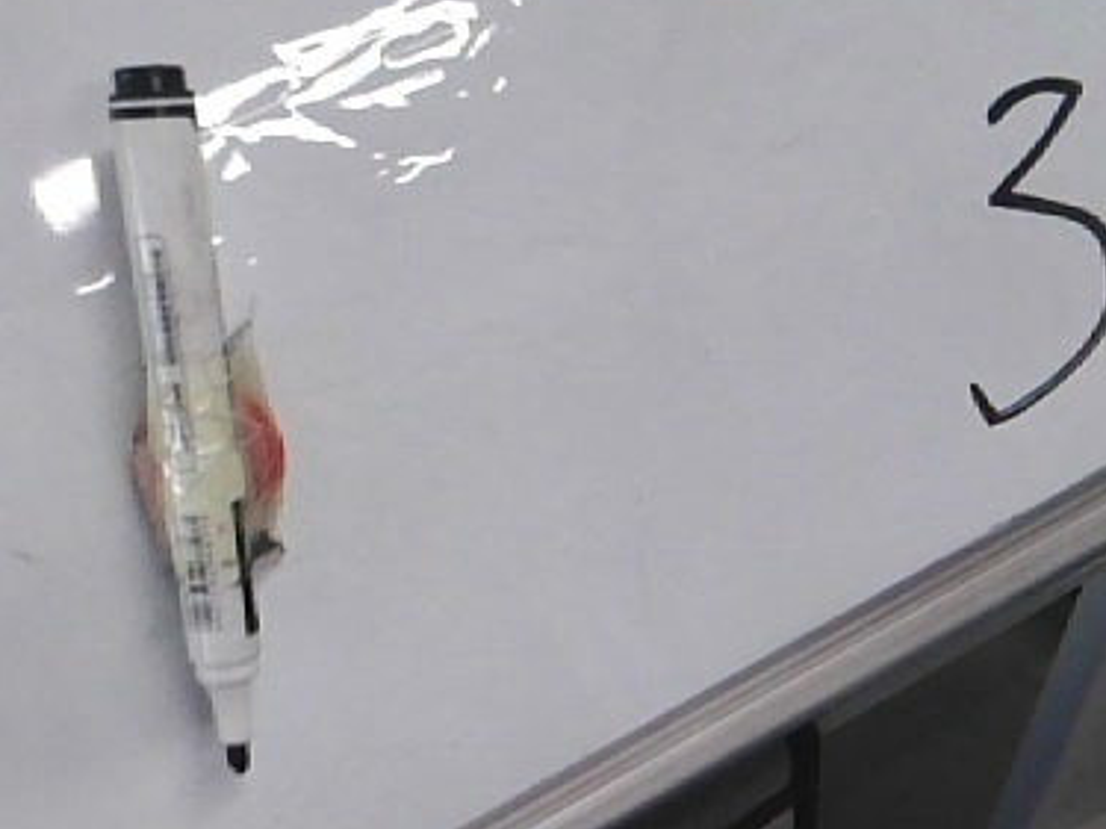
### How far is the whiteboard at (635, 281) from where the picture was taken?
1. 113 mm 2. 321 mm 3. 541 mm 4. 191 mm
2.

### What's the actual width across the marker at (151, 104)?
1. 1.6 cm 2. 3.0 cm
1.

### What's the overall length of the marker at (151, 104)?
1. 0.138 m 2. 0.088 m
1.

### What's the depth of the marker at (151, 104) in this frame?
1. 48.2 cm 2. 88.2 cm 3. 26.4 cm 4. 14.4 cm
3.

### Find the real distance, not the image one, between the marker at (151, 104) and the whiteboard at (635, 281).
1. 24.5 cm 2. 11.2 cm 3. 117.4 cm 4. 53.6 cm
2.

